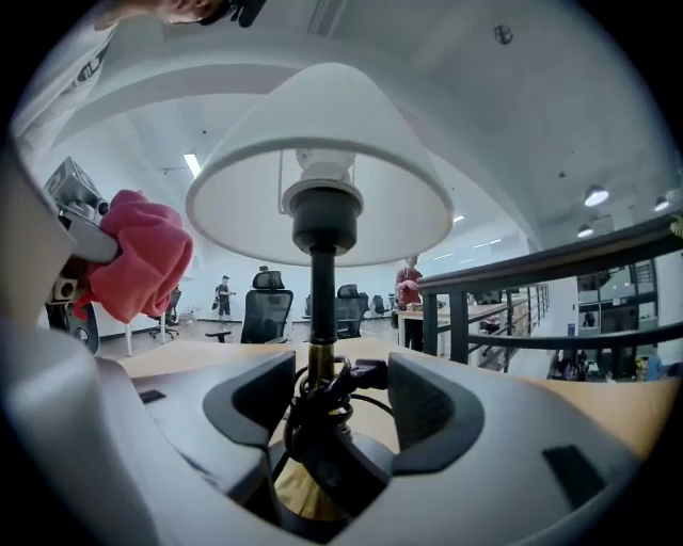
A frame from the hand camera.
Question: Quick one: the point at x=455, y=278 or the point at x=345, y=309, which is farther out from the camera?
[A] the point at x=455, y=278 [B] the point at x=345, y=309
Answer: B

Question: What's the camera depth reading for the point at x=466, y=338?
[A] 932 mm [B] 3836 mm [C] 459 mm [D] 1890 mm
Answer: C

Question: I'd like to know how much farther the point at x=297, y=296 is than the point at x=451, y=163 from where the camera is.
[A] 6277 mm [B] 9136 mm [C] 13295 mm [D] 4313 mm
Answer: D

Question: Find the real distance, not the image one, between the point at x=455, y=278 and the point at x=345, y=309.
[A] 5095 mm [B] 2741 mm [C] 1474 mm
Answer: C

